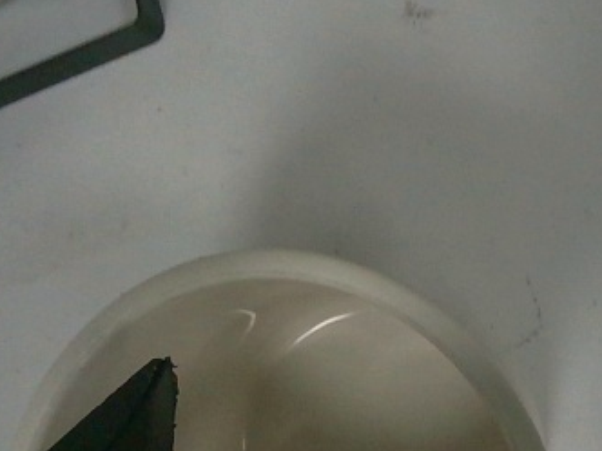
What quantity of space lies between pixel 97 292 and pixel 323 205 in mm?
76

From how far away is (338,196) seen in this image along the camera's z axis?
209mm

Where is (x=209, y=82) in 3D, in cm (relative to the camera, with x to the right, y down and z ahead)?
(-2.8, -4.4, 22.7)

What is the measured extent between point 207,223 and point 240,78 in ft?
0.149

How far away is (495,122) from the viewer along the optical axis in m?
0.197

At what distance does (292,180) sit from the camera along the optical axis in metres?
0.214

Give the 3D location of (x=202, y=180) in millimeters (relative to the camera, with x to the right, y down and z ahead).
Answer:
(-29, -14, 223)

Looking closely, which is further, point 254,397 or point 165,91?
point 165,91

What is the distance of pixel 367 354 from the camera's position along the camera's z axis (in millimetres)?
202

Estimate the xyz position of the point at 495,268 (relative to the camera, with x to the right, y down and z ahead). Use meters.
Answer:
(0.053, 0.012, 0.193)

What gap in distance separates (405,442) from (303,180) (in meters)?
0.079

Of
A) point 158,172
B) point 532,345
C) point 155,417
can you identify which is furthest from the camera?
point 158,172

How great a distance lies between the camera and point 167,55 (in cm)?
23.2

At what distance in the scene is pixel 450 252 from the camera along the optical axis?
19.7 cm

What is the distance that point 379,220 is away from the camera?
0.671ft

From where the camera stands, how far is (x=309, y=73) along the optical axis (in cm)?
21.6

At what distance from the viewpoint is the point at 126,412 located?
0.293 feet

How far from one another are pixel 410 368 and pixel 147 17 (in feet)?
0.436

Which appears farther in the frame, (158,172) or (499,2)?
(158,172)

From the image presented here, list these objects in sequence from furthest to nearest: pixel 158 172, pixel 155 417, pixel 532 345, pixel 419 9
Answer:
pixel 158 172, pixel 419 9, pixel 532 345, pixel 155 417

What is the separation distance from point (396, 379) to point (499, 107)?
0.081m

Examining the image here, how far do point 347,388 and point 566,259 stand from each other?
7.0cm

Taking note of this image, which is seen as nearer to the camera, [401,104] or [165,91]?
[401,104]
